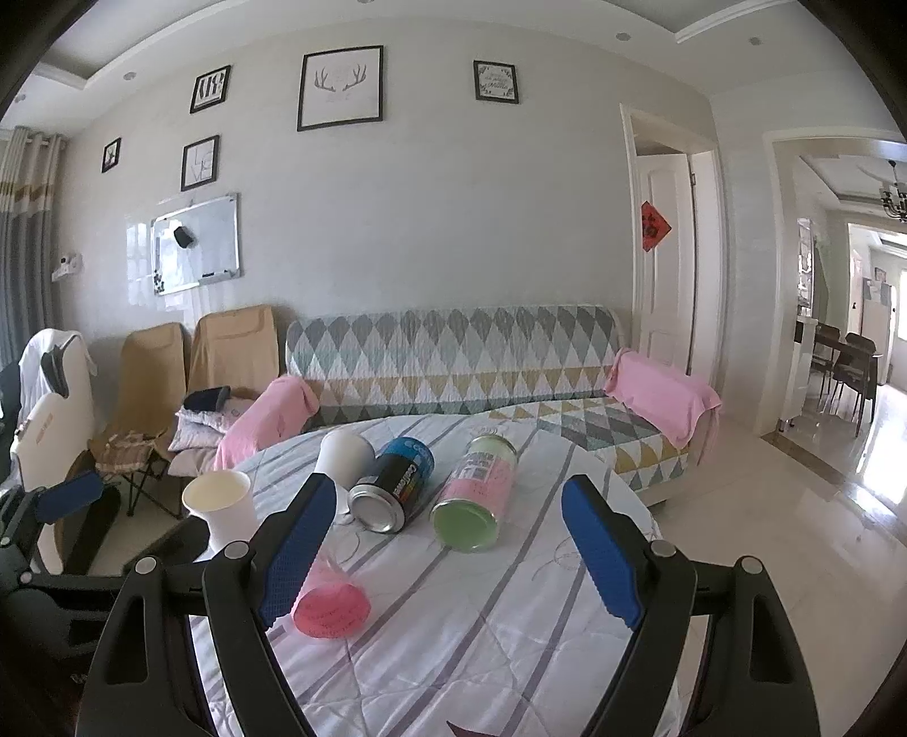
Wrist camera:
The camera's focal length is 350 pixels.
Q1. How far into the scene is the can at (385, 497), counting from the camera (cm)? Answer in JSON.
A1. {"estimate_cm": 31.7}

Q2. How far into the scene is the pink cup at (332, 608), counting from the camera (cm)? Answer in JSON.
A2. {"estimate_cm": 20.7}

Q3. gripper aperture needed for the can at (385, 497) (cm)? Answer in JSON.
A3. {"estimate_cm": 5.9}

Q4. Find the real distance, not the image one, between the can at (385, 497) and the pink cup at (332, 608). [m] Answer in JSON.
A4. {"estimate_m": 0.126}

